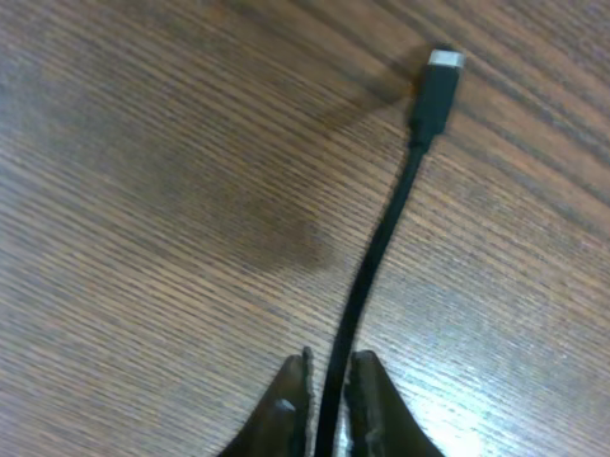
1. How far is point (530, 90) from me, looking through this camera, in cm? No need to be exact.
12
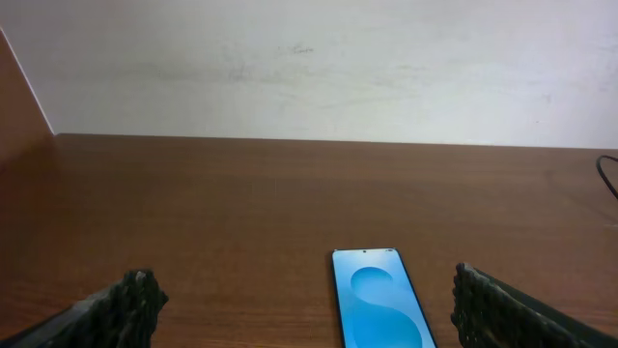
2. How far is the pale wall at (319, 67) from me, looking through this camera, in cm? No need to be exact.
57
